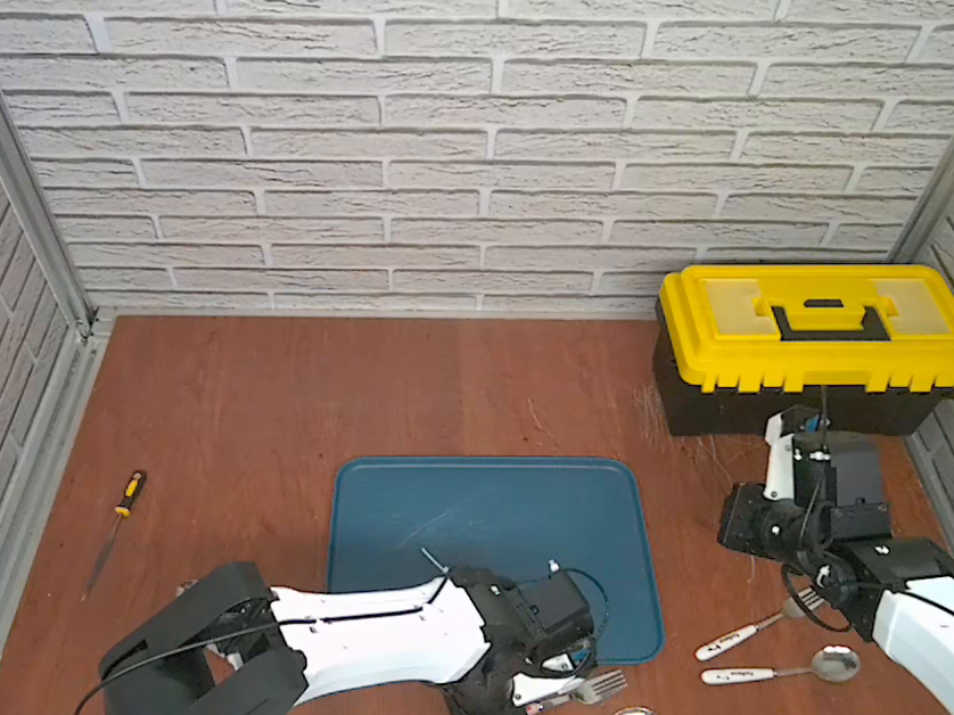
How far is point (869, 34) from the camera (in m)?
0.93
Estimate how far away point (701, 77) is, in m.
0.98
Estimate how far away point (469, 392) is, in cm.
114.7
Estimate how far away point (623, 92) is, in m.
0.99
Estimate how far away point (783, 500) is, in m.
0.78
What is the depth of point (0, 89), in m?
0.98
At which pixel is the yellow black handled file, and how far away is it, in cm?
(132, 490), 103.1 cm
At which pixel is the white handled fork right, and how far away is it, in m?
(706, 651), 0.902 m
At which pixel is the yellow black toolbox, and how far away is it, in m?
(738, 347), 0.972 m
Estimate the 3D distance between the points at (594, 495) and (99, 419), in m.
0.67
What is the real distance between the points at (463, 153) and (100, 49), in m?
0.44
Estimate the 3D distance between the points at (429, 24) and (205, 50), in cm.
26.0
